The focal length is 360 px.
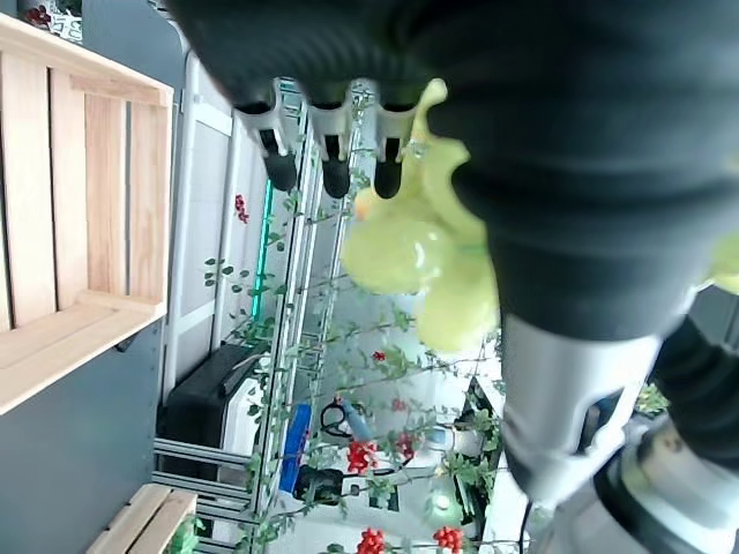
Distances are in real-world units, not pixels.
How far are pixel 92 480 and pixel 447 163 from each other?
682mm

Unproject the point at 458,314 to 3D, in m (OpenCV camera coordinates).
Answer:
(0.031, 0.006, 0.133)

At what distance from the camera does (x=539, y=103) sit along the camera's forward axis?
5.0 centimetres

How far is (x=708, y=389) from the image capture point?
0.188m

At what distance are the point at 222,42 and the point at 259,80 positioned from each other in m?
0.012

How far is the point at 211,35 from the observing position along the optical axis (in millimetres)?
68

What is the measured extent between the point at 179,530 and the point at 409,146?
80.6 cm

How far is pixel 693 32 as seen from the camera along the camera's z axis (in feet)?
0.134

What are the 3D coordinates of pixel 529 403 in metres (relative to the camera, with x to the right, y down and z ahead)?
(0.039, 0.027, 0.092)

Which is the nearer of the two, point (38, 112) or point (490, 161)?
point (490, 161)

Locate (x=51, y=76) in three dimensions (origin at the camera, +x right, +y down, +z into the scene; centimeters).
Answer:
(-28.3, -19.3, 31.1)

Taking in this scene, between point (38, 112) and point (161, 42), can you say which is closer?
point (38, 112)

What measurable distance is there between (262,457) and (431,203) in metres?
0.991

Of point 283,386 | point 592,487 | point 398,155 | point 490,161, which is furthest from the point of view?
point 283,386

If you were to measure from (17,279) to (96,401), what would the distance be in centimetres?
26.0

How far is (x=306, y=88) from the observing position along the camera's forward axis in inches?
3.85

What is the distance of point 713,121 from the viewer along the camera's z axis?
0.154 feet

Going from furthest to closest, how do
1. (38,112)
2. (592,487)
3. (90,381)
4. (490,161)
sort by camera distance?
(90,381), (38,112), (592,487), (490,161)

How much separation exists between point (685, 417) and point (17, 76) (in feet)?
1.678

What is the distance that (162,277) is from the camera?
40.8cm

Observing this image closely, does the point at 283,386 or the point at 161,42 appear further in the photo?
the point at 283,386

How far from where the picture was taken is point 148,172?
38.3cm

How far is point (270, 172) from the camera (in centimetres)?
14.1
